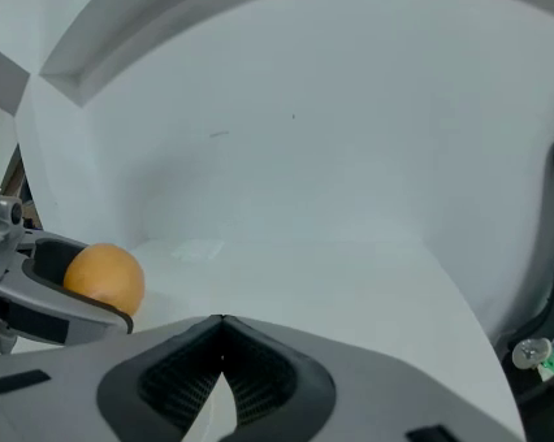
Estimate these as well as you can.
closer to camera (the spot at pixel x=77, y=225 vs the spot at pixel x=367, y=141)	the spot at pixel x=367, y=141
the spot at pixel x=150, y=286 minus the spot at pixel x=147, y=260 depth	-101 millimetres
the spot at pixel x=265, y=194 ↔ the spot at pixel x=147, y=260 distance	364 millimetres
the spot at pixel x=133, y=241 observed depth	622 millimetres
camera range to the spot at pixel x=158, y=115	422 millimetres
